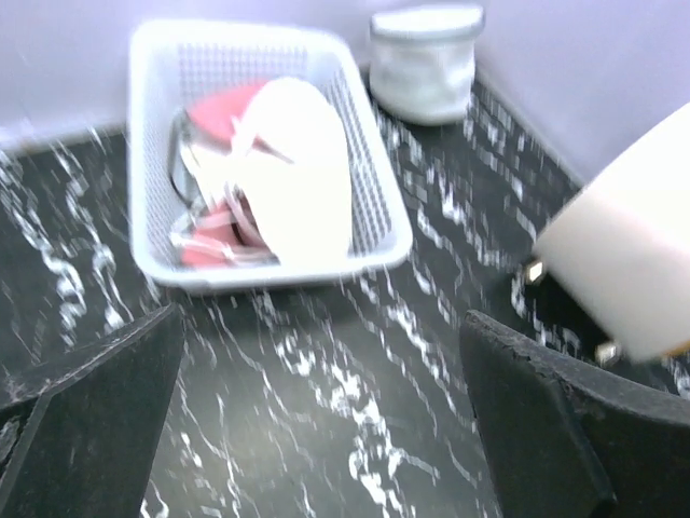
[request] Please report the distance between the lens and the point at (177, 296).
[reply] 49 centimetres
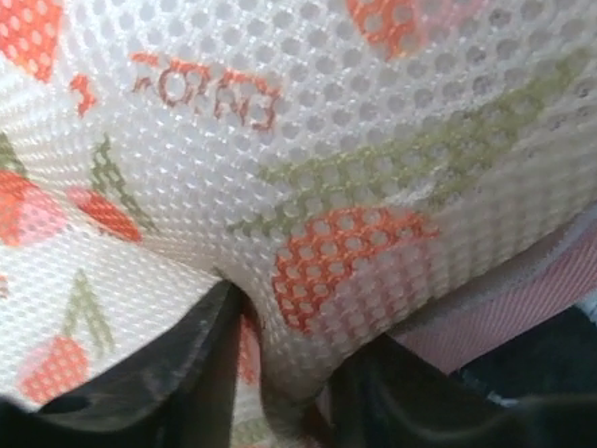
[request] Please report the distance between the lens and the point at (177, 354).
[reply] 10 centimetres
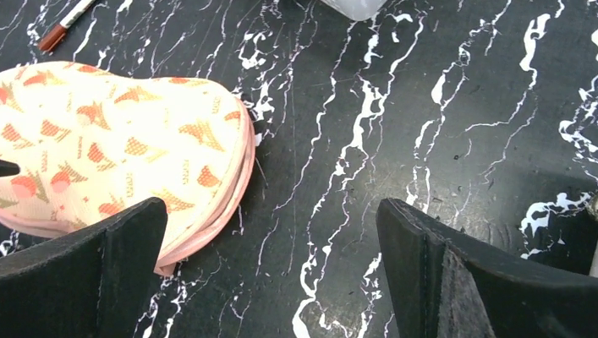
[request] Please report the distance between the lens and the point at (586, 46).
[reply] 29 centimetres
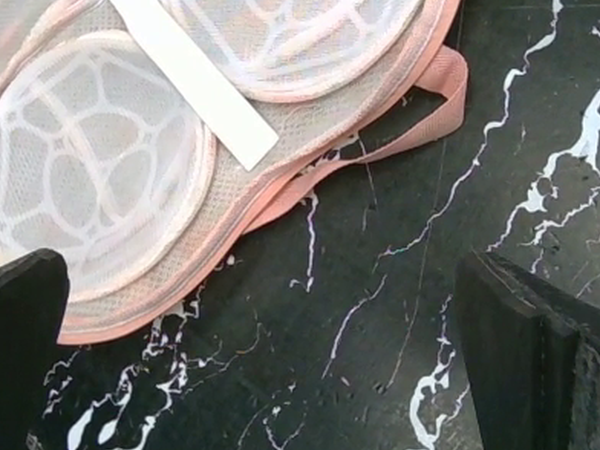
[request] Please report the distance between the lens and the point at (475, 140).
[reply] 28 centimetres
